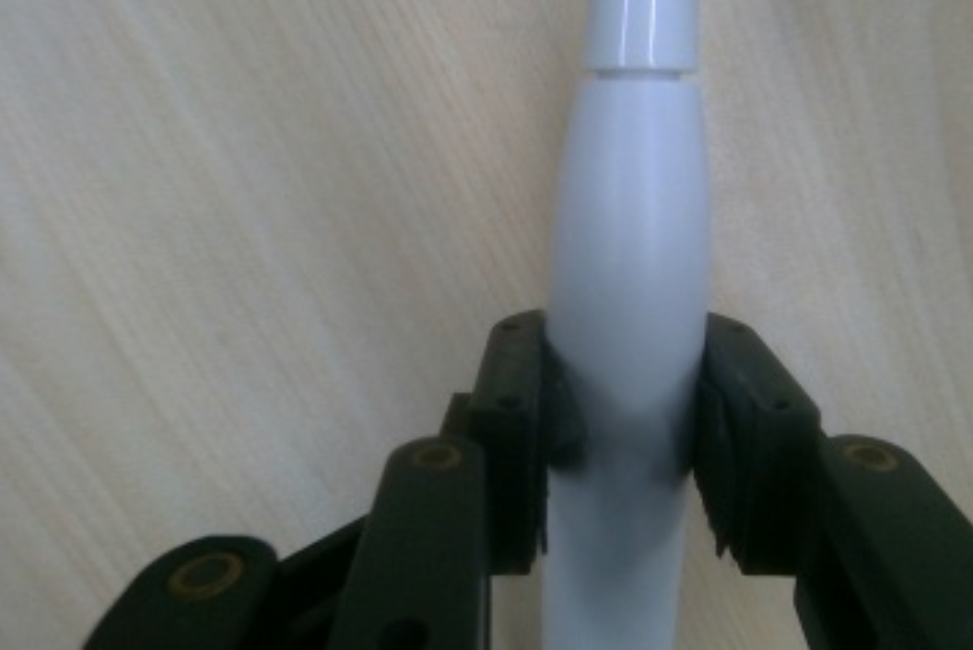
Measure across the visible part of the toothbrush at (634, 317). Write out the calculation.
Actual size ≈ 2.3 cm
Opposite edges: (548, 316), (705, 319)
Apparent size = √((705 - 548)² + (319 - 316)²) = 157 px
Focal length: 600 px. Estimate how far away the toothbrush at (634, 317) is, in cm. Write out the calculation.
Distance from the camera = focal length · actual size / apparent size = 600 · 2.3 / 157 = 8.8 cm
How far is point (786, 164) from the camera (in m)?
0.124
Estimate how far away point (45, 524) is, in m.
0.134
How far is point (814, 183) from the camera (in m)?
0.125
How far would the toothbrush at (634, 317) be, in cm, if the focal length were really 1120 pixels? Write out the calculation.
Distance from the camera = focal length · actual size / apparent size = 1120 · 2.3 / 157 = 16.4 cm
